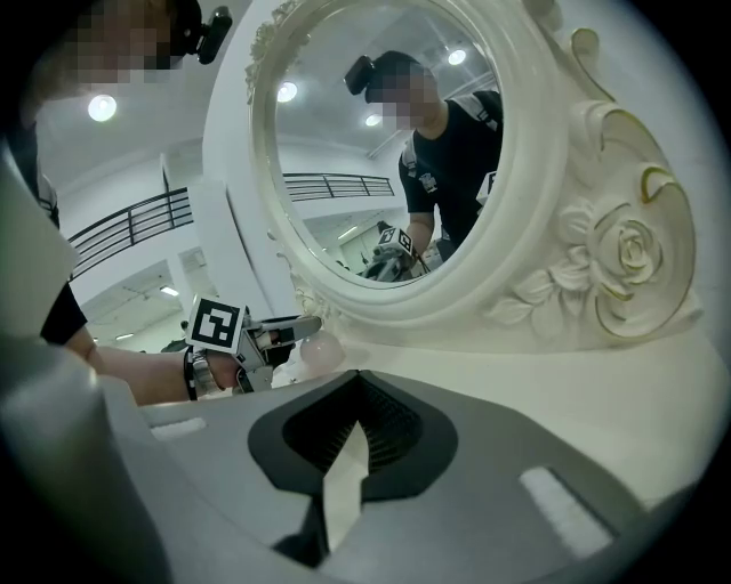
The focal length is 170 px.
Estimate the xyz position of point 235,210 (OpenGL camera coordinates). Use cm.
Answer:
(-78.6, 48.3, -85.2)

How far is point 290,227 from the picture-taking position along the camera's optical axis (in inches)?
14.60

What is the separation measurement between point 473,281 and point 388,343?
0.589 ft

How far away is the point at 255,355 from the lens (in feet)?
0.671

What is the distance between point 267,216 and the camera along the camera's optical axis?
383 millimetres

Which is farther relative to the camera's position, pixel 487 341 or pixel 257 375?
pixel 257 375

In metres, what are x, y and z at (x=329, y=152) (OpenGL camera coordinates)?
(-0.787, 3.042, -3.188)

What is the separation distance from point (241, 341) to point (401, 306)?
213 mm

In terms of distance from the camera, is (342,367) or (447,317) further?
(342,367)

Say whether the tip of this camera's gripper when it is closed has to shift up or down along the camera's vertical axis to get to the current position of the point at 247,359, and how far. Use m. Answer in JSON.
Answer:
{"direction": "down", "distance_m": 0.041}

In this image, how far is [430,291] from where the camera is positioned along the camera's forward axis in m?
0.180

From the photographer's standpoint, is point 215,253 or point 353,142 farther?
point 353,142

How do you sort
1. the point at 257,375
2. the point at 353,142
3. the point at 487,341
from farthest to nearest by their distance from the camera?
the point at 353,142, the point at 257,375, the point at 487,341

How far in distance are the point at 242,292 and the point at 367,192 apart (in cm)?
381.9

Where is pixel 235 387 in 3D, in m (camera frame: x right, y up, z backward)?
(-0.186, -0.141, -0.194)

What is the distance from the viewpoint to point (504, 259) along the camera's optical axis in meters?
0.119

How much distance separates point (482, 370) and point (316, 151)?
14.173 feet

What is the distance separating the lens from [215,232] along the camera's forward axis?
0.808 meters

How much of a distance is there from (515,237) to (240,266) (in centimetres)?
117.4

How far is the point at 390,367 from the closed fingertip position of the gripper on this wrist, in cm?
14.5

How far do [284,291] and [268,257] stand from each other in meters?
0.172

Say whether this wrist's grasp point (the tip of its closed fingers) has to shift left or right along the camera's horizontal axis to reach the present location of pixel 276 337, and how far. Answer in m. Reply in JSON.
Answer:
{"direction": "left", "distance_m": 0.120}

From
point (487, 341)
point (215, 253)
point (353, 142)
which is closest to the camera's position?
point (487, 341)

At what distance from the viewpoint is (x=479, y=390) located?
0.442 feet

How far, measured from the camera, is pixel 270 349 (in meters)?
0.243

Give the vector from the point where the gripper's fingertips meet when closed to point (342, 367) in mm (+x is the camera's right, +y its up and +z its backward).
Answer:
(-33, -82, -175)

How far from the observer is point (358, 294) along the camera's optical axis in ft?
0.909
